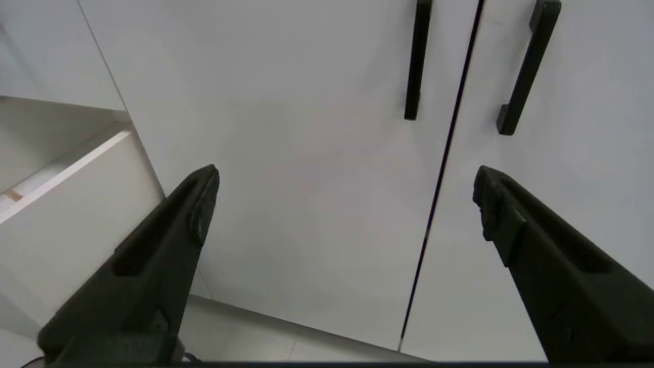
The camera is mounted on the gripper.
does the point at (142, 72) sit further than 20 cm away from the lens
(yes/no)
Yes
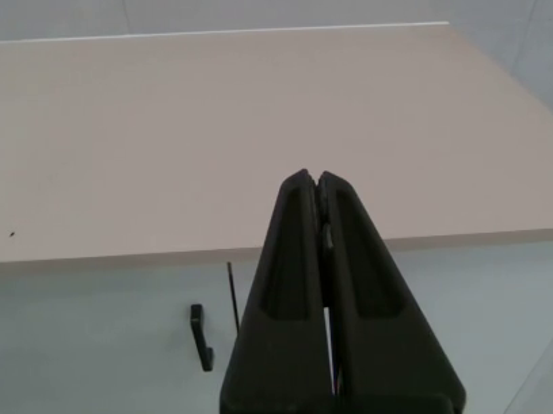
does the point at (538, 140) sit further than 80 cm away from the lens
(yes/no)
No
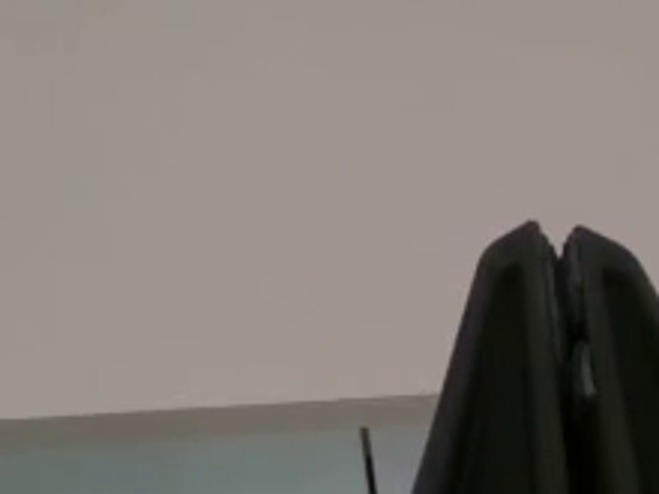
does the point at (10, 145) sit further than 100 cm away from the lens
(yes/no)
No
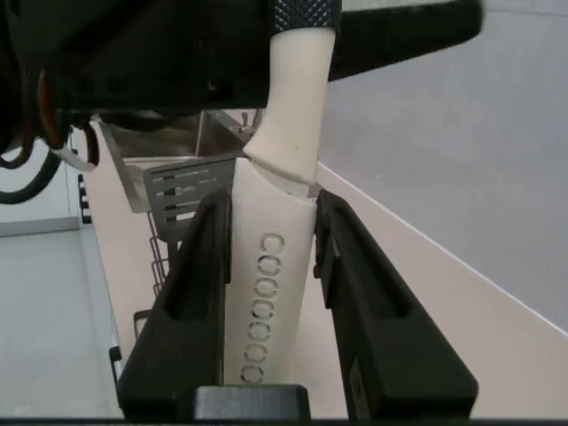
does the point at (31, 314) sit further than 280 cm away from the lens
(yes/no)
No
